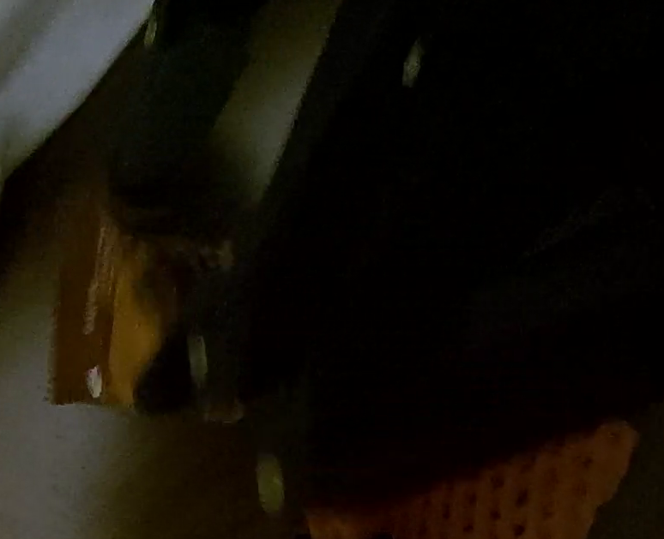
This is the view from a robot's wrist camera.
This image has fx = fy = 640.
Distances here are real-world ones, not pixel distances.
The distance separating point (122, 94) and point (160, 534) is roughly 11.4 cm.
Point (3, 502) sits 13.5 cm from the camera.
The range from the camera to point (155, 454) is 14.4 cm.
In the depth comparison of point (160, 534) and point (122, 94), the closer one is point (160, 534).
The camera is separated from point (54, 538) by 13.5 cm.
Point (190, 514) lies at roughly 14.2 cm from the camera.
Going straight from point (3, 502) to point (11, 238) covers 6.6 cm.
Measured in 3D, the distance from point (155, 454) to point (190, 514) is 1.7 cm.
